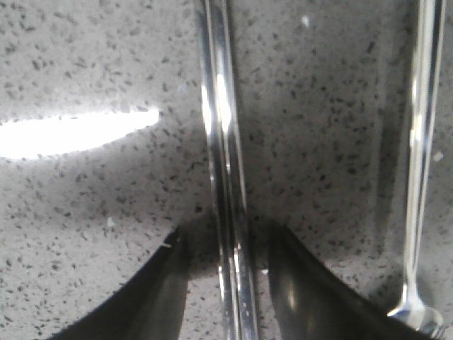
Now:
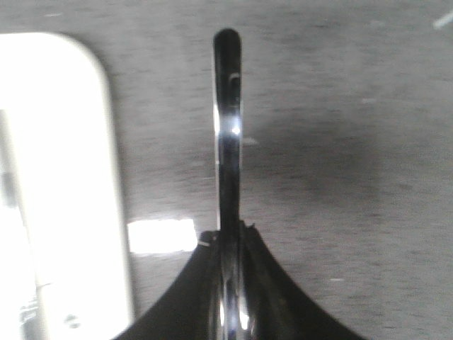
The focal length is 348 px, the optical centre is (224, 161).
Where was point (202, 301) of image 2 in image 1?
on the gripper
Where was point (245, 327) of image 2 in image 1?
moved
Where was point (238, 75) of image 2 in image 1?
moved
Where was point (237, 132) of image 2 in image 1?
moved
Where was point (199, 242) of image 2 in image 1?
on the gripper
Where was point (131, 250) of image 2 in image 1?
out of view
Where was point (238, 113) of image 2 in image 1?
moved
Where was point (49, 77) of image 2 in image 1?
out of view
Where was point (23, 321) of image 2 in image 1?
out of view
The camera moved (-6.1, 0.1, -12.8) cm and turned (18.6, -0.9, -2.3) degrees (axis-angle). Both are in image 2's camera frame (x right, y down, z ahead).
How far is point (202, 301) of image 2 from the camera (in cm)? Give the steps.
Same point in image 1: it moves with the camera, so can't triangulate
Depth ≈ 7.4 cm
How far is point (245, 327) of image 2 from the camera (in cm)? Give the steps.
Same point in image 1: it moved, so can't triangulate
Depth ≈ 9.7 cm
